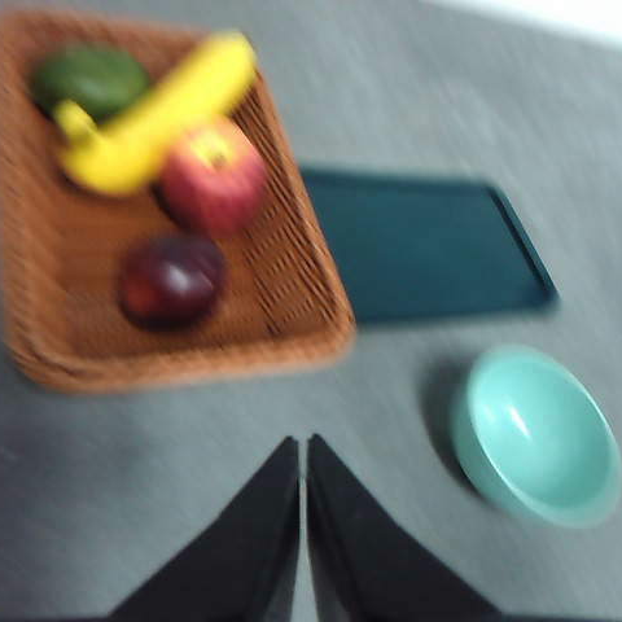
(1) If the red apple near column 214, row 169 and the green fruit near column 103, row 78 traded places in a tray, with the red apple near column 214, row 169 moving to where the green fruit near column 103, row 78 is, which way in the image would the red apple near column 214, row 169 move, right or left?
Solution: left
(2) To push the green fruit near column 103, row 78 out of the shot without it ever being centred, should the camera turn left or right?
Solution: right
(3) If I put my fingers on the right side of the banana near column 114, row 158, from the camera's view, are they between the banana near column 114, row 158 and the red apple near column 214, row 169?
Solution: yes
